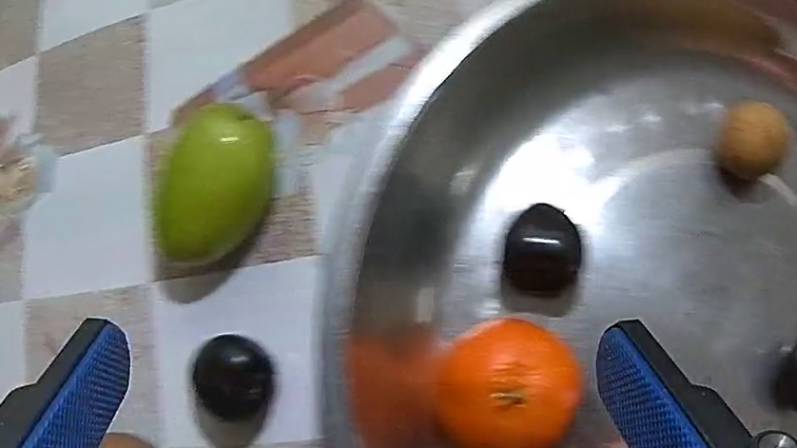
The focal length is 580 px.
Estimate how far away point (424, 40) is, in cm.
21.5
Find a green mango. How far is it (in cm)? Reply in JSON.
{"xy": [212, 182], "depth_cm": 17.9}
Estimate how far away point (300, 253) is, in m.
0.20
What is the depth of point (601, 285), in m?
0.17
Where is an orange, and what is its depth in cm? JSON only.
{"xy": [507, 388], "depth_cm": 13.9}
